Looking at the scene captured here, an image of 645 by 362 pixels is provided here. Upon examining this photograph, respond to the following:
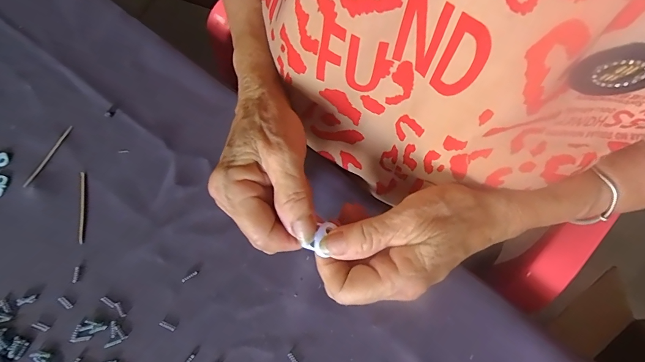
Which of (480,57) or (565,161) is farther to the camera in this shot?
(565,161)

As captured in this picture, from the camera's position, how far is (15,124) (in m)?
0.303

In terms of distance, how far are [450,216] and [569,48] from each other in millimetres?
99

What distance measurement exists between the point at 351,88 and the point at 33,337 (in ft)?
0.927

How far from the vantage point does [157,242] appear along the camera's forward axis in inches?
10.76

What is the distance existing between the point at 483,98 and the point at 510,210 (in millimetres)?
76

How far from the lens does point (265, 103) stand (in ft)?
0.750

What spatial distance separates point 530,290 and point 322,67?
10.15 inches

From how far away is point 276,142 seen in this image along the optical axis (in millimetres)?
208

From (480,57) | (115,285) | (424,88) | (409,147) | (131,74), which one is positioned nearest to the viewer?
(480,57)

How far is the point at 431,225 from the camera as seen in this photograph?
19.9cm

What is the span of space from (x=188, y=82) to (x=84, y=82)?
95 millimetres

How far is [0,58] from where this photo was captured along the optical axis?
0.326 metres

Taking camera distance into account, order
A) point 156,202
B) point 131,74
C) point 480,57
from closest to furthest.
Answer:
point 480,57, point 156,202, point 131,74

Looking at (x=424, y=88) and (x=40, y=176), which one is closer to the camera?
(x=424, y=88)

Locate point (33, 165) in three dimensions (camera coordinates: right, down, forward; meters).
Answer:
(-0.240, -0.013, 0.290)

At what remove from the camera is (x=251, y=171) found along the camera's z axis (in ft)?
0.701

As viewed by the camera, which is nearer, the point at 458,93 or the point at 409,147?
the point at 458,93

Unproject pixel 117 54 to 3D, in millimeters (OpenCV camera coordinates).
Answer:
(-200, -124, 341)

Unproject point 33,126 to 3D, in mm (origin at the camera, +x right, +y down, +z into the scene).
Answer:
(-251, -47, 302)

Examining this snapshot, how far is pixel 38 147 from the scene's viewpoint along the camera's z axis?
0.294m

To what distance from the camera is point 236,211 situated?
20.9 centimetres

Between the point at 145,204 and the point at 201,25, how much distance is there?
3.208 ft
